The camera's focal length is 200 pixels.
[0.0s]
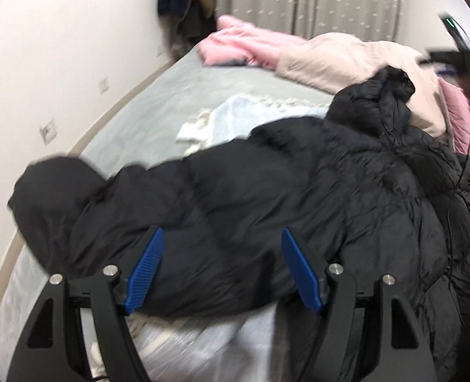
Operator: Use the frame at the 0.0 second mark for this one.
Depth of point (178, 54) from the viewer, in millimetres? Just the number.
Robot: 1736
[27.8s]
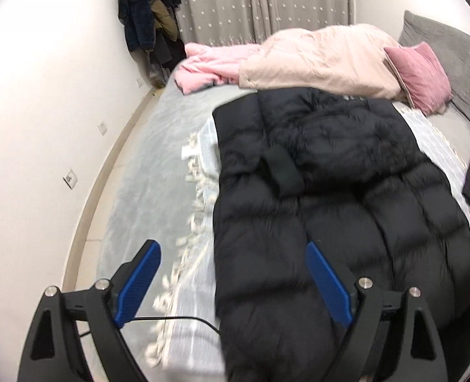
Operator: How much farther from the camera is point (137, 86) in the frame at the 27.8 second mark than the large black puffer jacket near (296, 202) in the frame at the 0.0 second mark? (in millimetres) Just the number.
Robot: 1496
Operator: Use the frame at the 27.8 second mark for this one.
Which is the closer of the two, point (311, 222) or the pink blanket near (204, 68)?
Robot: point (311, 222)
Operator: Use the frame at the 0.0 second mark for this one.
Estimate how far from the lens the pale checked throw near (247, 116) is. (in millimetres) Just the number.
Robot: 413
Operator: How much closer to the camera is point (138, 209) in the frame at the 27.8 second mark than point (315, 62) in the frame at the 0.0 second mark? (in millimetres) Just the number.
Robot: 128
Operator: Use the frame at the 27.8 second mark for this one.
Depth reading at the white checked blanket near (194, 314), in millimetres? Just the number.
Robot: 290
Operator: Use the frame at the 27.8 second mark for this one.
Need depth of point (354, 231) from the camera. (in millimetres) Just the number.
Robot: 313
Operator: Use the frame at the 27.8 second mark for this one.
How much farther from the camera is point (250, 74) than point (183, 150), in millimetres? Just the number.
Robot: 239
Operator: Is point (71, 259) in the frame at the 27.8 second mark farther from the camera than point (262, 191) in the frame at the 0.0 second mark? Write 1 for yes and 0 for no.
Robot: 1
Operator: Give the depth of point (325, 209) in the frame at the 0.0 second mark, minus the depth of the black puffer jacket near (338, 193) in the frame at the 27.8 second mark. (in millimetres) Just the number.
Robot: -202
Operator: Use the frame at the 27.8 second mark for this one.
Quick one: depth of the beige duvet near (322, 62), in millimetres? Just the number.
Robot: 748
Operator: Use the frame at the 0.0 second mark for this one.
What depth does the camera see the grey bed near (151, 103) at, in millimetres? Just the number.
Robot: 426
